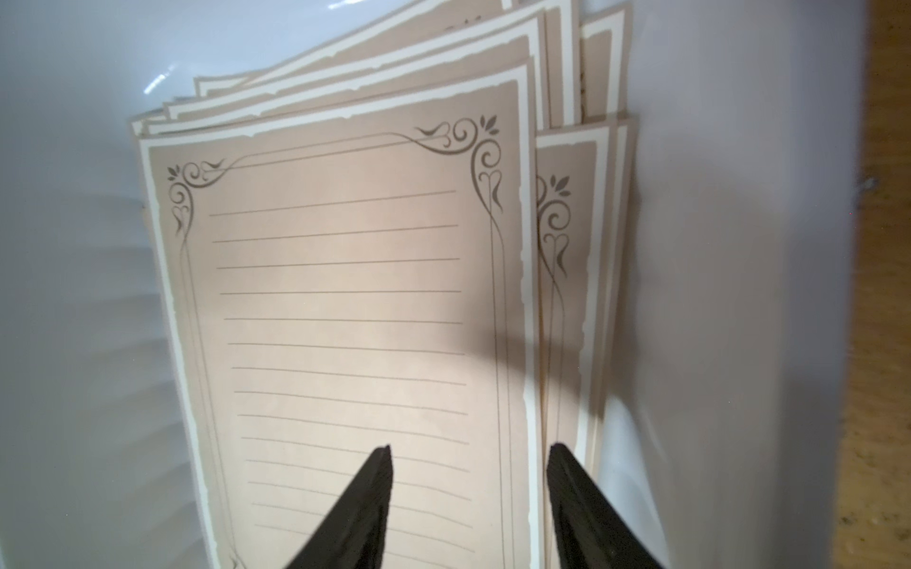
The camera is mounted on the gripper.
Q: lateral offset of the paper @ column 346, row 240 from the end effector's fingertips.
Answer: That's 4.9 centimetres left.
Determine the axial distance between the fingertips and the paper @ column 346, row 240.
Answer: That'd be 6.3 centimetres.
